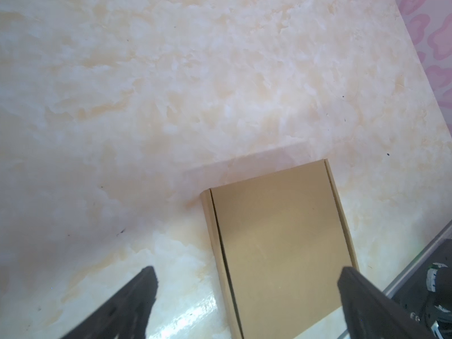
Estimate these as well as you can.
Would moving the gripper 41 millimeters in its pointing direction leave it still before the box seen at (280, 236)? Write 1 for yes and 0 for no. 1
Relative to the gripper, how far over to the left or right is the box? (in millimeters) Count left as positive. -33
